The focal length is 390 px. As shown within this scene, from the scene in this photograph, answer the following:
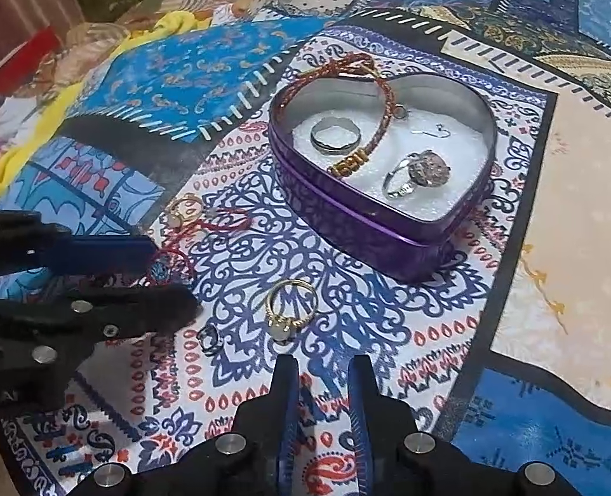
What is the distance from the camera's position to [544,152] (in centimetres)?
18.5

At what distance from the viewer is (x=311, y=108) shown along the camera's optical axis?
0.173 meters

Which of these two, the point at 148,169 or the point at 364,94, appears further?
the point at 148,169

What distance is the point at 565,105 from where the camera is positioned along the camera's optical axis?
202 millimetres

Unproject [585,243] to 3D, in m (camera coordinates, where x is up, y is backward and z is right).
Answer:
(0.004, -0.148, 0.129)

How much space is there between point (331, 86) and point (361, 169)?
0.052m

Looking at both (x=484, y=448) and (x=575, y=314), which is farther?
(x=575, y=314)

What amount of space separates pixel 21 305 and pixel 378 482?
0.367ft

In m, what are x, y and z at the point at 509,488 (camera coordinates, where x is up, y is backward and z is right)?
(-0.049, -0.061, 0.042)

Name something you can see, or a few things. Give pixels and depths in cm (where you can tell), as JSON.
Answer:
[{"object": "small dark ring", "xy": [210, 338]}, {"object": "purple heart-shaped tin", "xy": [395, 214], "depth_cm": 12.5}, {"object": "silver band", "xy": [336, 134]}, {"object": "pale stone", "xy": [289, 306], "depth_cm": 14.7}, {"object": "large stone", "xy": [418, 173], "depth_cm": 14.4}]

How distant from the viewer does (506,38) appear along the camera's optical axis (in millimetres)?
234

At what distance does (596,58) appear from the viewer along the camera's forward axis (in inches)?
9.01

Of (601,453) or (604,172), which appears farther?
(604,172)

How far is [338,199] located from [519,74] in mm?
187

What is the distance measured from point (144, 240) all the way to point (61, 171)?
101 mm

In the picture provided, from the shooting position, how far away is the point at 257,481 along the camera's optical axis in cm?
6.9

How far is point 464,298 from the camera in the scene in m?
0.135

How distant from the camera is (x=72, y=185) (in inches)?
8.21
